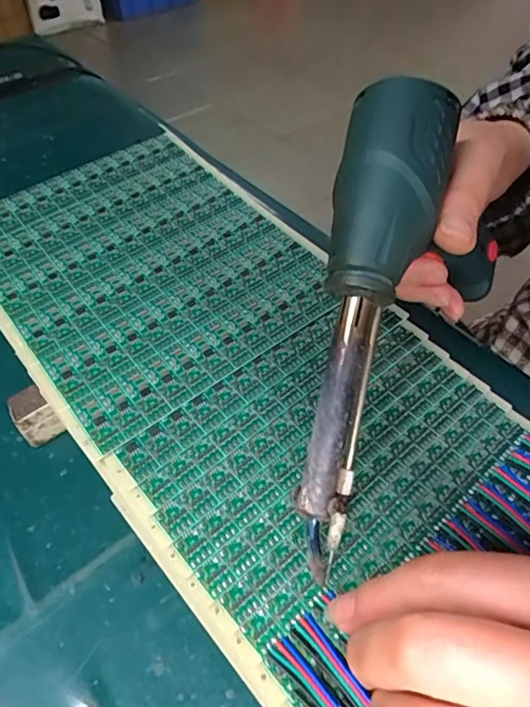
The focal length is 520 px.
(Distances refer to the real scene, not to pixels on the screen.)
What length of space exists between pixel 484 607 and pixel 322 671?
0.071 m

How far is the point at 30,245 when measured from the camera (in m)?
0.303

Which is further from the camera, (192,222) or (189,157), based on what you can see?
(189,157)

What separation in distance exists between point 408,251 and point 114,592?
0.192 metres

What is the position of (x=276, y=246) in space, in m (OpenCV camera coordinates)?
(0.007, -0.062, 0.305)

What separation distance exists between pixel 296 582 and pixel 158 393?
0.329ft

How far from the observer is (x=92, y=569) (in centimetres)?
23.9

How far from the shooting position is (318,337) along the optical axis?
10.44 inches

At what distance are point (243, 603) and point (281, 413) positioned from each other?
8.0 cm

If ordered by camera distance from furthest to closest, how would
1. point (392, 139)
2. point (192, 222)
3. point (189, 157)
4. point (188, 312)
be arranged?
point (189, 157)
point (192, 222)
point (188, 312)
point (392, 139)

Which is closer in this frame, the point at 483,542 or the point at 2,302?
the point at 483,542

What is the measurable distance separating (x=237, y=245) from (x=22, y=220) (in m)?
0.134

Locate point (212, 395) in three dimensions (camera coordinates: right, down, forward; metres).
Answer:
(-0.025, 0.019, 0.243)

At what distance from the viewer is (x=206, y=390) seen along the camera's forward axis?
0.243m

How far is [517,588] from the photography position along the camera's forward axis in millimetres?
149

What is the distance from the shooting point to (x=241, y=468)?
226 mm

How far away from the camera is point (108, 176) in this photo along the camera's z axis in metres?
0.341

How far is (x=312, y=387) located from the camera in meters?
0.250

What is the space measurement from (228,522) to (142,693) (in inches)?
2.95

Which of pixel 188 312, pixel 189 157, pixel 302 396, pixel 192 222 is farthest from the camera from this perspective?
pixel 189 157

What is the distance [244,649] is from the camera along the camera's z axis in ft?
0.633

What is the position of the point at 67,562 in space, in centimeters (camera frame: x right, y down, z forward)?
(-9.1, 9.7, 24.1)
